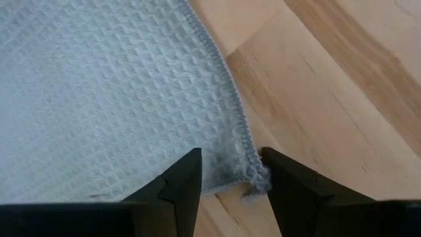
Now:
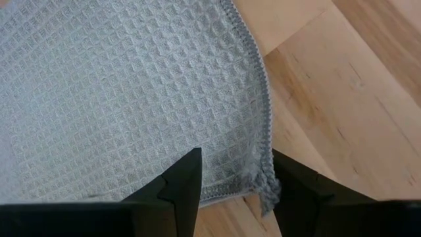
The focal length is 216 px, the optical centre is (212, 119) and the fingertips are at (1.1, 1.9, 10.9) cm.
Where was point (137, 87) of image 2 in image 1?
[110, 93]
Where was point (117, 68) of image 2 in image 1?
[89, 75]
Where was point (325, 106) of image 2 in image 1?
[285, 102]
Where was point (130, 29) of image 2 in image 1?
[100, 37]
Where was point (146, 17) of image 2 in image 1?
[113, 25]
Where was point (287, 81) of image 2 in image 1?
[249, 80]
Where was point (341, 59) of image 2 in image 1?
[296, 56]
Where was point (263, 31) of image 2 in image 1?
[223, 32]
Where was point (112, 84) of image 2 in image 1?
[85, 92]
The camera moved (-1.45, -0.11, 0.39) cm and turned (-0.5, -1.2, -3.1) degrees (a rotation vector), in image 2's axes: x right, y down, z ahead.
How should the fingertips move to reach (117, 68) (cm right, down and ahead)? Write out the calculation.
Same point in image 1: (89, 75)
Lens distortion: small
Without the rotation = (89, 75) rotated by (0.5, 1.2, 3.1) degrees = (97, 67)
Shift in x = 97 - 117 = -20 px
Pixels from centre = 97 - 212 = -115 px
Depth = (focal length * move right - pixels from centre * move ahead) / shift = (216 * (-1.45) - (-115) * 0.39) / (-20) = (-313.2 - (-44.85)) / (-20) = -268.35 / (-20) = 13.4 cm
Right of the camera = (x - centre x) * depth / focal length = (117 - 212) * 13.4 / 216 = -5.9 cm
Down from the camera = (y - centre y) * depth / focal length = (68 - 119) * 13.4 / 216 = -3.2 cm
Offset = (right, down, depth) - fingertips = (-5.9, -3.2, 13.4) - (1.1, 1.9, 10.9) = (-7.0, -5.1, 2.5) cm
Between the fingers? no
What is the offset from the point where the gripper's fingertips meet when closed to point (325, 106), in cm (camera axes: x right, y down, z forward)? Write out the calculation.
Same point in image 1: (285, 102)
Lens distortion: small
Without the rotation = (285, 102) rotated by (0.5, 1.2, 3.1) degrees = (291, 104)
Shift in x = 291 - 325 = -34 px
Pixels from centre = 291 - 212 = 79 px
Depth = (focal length * move right - pixels from centre * move ahead) / shift = (216 * (-1.45) - 79 * 0.39) / (-34) = (-313.2 - 30.81) / (-34) = -344.01 / (-34) = 10.1 cm
Right of the camera = (x - centre x) * depth / focal length = (325 - 212) * 10.1 / 216 = 5.3 cm
Down from the camera = (y - centre y) * depth / focal length = (106 - 119) * 10.1 / 216 = -0.6 cm
Offset = (right, down, depth) - fingertips = (5.3, -0.6, 10.1) - (1.1, 1.9, 10.9) = (4.2, -2.5, -0.8) cm
Between the fingers? no
